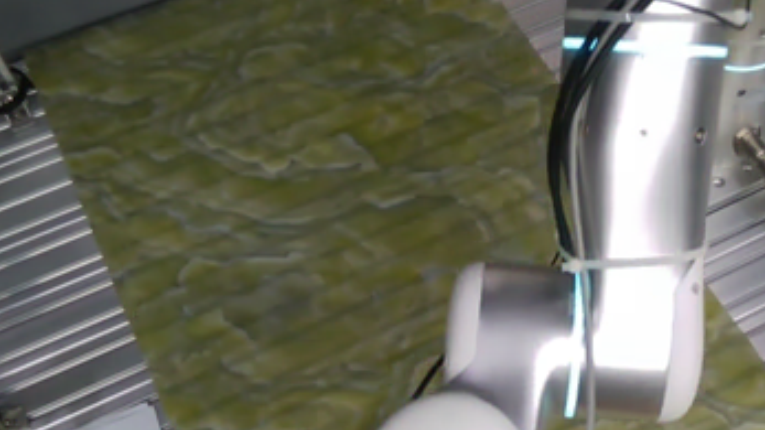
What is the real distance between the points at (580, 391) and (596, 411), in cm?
1.6
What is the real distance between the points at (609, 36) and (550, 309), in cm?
16.9
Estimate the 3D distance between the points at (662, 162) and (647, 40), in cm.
7.1
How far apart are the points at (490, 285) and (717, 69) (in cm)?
19.2
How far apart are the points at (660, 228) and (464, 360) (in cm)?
14.3
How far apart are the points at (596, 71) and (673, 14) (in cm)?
5.4
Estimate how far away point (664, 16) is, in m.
0.58
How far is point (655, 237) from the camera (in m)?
0.62
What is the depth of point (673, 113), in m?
0.60
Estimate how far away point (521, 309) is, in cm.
63.2
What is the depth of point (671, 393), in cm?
63.7
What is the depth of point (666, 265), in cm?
62.3
